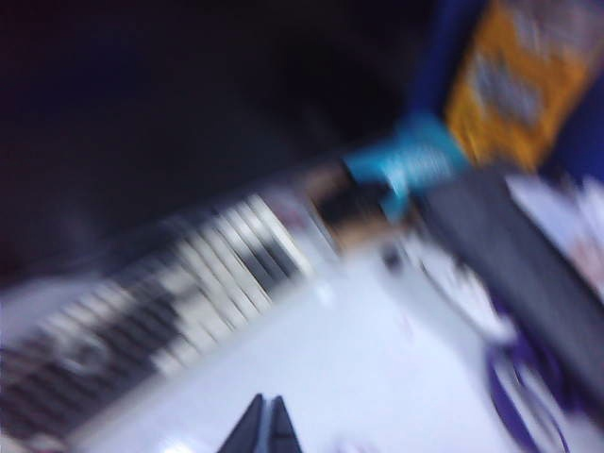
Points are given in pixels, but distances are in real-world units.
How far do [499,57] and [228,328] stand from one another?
541 millimetres

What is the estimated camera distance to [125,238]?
432mm

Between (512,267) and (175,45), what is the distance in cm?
48.0

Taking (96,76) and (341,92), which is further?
(341,92)

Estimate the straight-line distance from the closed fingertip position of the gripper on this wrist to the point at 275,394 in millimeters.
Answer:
472

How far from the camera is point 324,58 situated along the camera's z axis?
393mm

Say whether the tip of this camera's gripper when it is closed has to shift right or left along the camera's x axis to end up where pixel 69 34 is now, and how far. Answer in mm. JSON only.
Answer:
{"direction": "left", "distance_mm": 136}

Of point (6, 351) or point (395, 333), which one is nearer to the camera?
point (6, 351)

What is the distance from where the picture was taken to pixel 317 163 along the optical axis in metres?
0.52

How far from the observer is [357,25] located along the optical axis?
1.260 ft

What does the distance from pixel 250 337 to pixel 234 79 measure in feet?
1.14

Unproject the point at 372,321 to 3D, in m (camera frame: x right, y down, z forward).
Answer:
(0.088, 0.132, 0.605)

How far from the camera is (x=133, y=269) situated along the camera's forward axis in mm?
556

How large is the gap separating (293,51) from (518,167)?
0.47 meters

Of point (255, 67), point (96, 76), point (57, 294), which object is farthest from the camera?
point (57, 294)

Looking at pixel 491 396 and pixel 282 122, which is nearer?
pixel 282 122

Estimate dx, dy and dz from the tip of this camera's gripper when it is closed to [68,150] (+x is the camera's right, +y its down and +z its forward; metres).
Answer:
(-0.171, -0.095, 0.226)

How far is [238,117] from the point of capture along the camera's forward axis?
393 mm

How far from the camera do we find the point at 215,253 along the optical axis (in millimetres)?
582

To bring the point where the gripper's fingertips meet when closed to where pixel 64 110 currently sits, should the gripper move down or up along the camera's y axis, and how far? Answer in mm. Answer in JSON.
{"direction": "up", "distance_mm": 118}

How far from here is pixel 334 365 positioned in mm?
563

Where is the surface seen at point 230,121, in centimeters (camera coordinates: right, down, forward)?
(-7.2, -9.7, 39.1)

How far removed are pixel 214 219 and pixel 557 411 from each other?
52.1cm

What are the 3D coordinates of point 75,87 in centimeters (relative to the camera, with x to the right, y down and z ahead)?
(-15.6, -9.3, 28.6)

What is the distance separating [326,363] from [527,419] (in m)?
0.26

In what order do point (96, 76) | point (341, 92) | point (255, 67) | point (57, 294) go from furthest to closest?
1. point (57, 294)
2. point (341, 92)
3. point (255, 67)
4. point (96, 76)

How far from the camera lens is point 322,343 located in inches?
22.81
